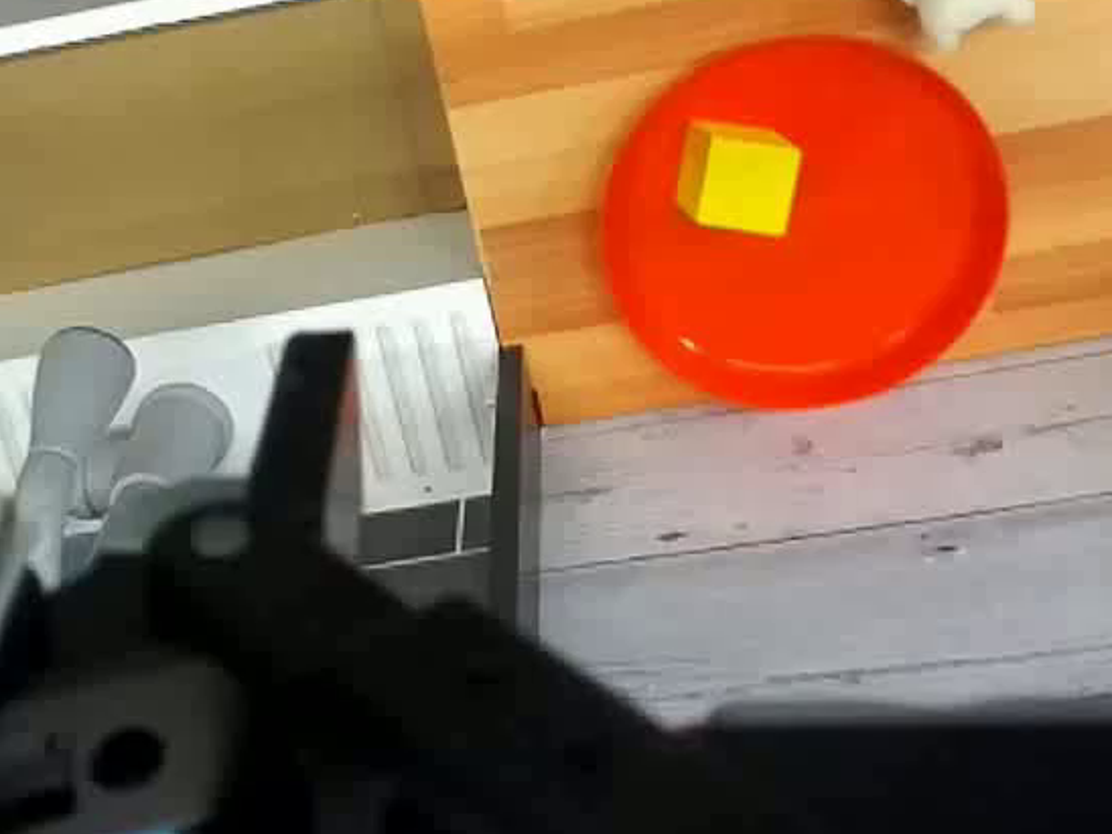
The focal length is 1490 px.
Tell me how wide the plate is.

The width of the plate is 18.7cm.

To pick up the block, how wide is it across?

To grasp the block, the gripper must open about 5.4cm.

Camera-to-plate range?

The plate sits 69.7cm from the camera.

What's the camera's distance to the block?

The z-distance from the camera to the block is 67.0cm.

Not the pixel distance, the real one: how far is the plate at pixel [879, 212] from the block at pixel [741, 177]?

The vector from the plate to the block has a length of 7.5cm.

